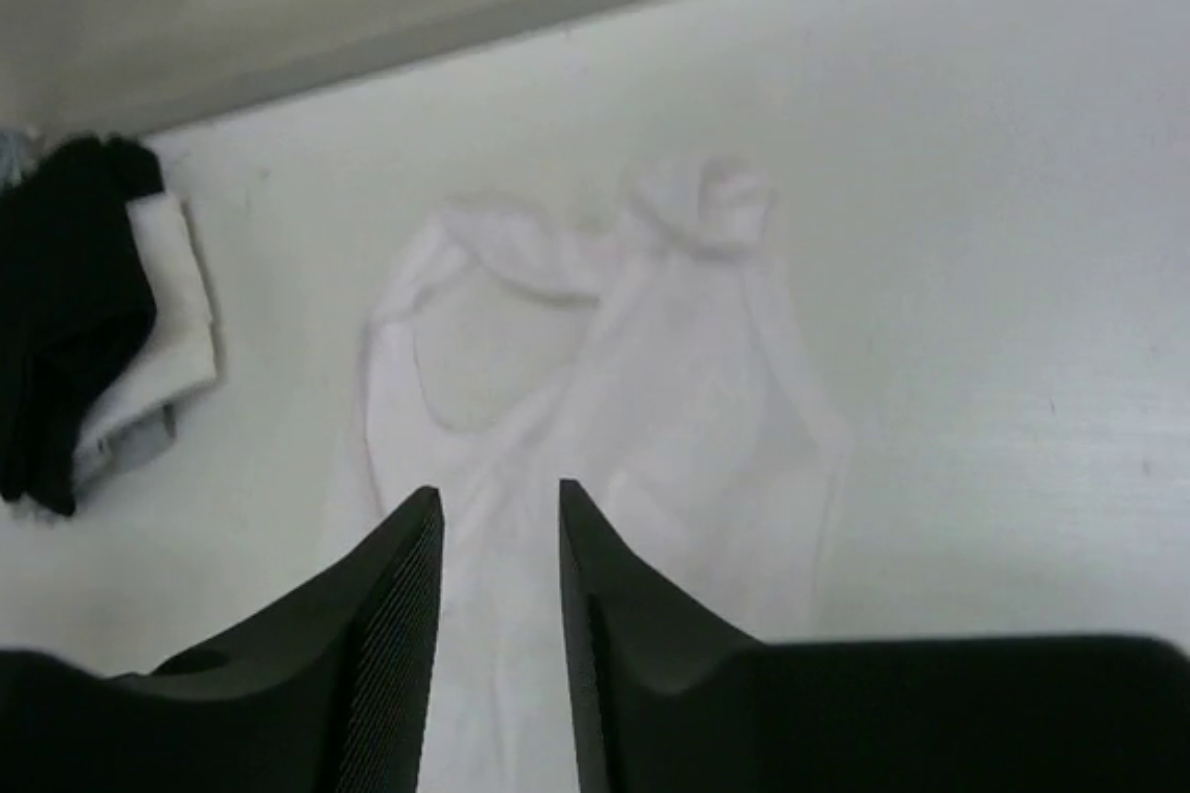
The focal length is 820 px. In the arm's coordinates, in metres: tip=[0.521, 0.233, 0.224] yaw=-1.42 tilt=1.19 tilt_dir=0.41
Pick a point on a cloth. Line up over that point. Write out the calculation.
Cloth: pixel (685, 414)
Where the gripper would land: (786, 548)
Gap right in the picture: about -0.035 m
Gap up in the picture: about 0.055 m
Picture right, in the arm's axes = (cos(yaw), sin(yaw)) = (cos(-1.42), sin(-1.42)) = (0.150, -0.989)
Picture up, in the arm's axes = (-sin(yaw), cos(yaw)) = (0.989, 0.150)
Move = gap right * picture right + gap up * picture up = -0.035 * (0.150, -0.989) + 0.055 * (0.989, 0.150) = (0.049, 0.043) m
New position = tip + move = (0.521, 0.233) + (0.049, 0.043) = (0.570, 0.276) m
Distance to move = sqrt(0.049^2 + 0.043^2) = 0.065 m
Lined up before moving (within 0.02 m)? 0.065 >= 0.02, so no
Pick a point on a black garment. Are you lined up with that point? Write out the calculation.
Black garment: pixel (28, 314)
Where the gripper would land: (786, 548)
Gap right in the picture: about -0.380 m
Gap up in the picture: about 0.140 m
Picture right, in the arm's axes = (cos(yaw), sin(yaw)) = (cos(-1.42), sin(-1.42)) = (0.150, -0.989)
Picture up, in the arm's axes = (-sin(yaw), cos(yaw)) = (0.989, 0.150)
Move = gap right * picture right + gap up * picture up = -0.380 * (0.150, -0.989) + 0.140 * (0.989, 0.150) = (0.081, 0.397) m
New position = tip + move = (0.521, 0.233) + (0.081, 0.397) = (0.602, 0.630) m
Distance to move = sqrt(0.081^2 + 0.397^2) = 0.405 m
Lined up (within 0.02 m)? 0.405 >= 0.02, so no
